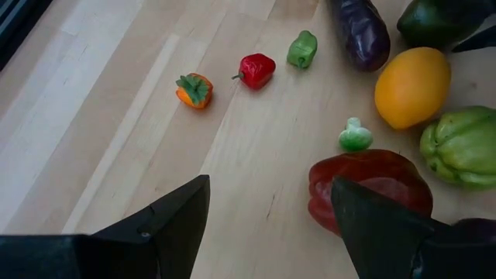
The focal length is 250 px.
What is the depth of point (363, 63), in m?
0.236
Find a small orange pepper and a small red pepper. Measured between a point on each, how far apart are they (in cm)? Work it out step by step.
Small orange pepper: pixel (194, 92), depth: about 23.4 cm
Small red pepper: pixel (257, 65), depth: about 24.2 cm
Difference in the image plane: about 6.6 cm
Depth difference = 24.2 - 23.4 = 0.8 cm
Straight-line distance = sqrt(difference in the image plane^2 + depth difference^2) = sqrt(6.6^2 + 0.8^2) = 6.6 cm
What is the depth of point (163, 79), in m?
0.266
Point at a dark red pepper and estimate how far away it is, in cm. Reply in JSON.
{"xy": [376, 167], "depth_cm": 17.8}
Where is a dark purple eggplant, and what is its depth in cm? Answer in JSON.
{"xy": [362, 29], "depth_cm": 23.6}
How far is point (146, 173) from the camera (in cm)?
24.0
